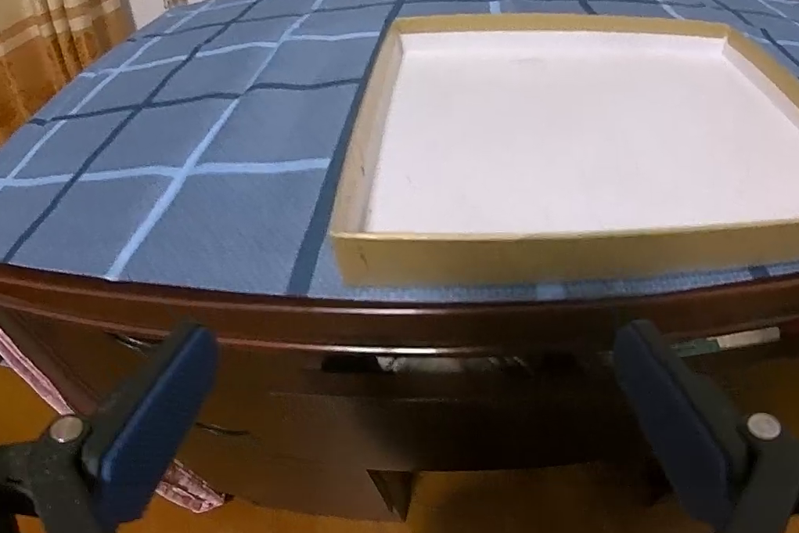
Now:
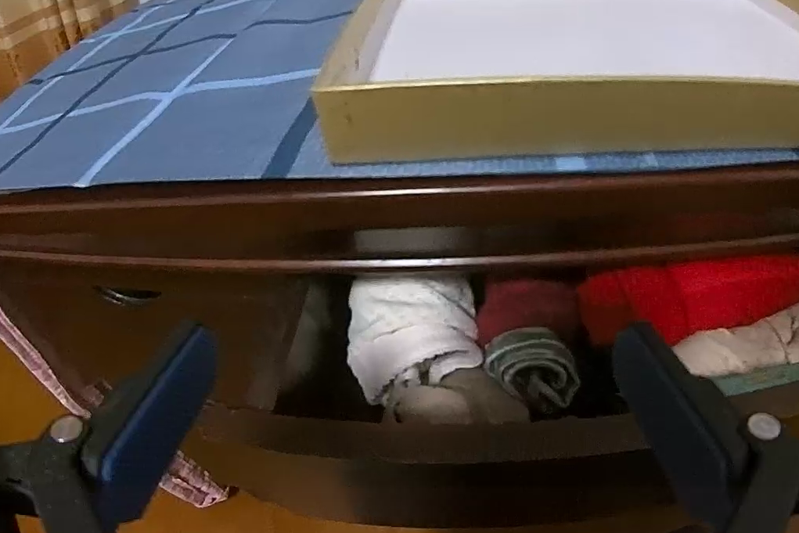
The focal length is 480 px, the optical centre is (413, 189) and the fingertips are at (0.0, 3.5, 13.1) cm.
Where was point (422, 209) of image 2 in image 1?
[423, 325]
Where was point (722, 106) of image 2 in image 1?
[688, 240]
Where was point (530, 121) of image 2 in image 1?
[518, 258]
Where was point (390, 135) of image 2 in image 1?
[398, 264]
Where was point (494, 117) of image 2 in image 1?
[486, 260]
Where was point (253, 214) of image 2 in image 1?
[278, 319]
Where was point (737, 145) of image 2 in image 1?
[697, 269]
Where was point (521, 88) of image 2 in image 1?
[510, 244]
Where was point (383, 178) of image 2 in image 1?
[391, 302]
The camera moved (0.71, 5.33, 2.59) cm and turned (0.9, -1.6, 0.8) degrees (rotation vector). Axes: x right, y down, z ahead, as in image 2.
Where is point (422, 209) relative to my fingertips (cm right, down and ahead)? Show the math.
Same point in image 1: (423, 325)
Lens distortion: small
With the camera's turn undone = (423, 325) rotated by (-0.9, 1.6, -0.8) degrees = (438, 333)
Parallax in y = 333 − 209 = 124 px
Pixels from centre = 333 − 189 = 144 px
Depth = (focal length × move down − pixels from centre × move ahead) ÷ parallax = (480 × 5.33 − 144 × 2.59) ÷ 124 = (2558.4 − 372.96) ÷ 124 = 2185.44 ÷ 124 = 17.6 cm
Right of the camera = (x − centre x) × depth ÷ focal length = (422 − 413) × 17.6 ÷ 480 = 0.3 cm
Down from the camera = (y − centre y) × depth ÷ focal length = (209 − 189) × 17.6 ÷ 480 = 0.7 cm
Offset = (right, down, depth) − fingertips = (0.3, 0.7, 17.6) − (0.0, 3.5, 13.1) = (0.3, -2.8, 4.5) cm
Would closing now pinch that exact spot? no
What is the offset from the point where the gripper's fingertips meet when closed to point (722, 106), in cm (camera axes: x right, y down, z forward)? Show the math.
Same point in image 1: (688, 240)
Lens distortion: too large to triangulate
Depth ≈ 14.4 cm
Right of the camera ≈ 11.1 cm
Down from the camera ≈ -3.0 cm
Offset = (right, down, depth) − fingertips = (11.1, -3.0, 14.4) − (0.0, 3.5, 13.1) = (11.1, -6.5, 1.3) cm
Would closing now pinch that exact spot? no
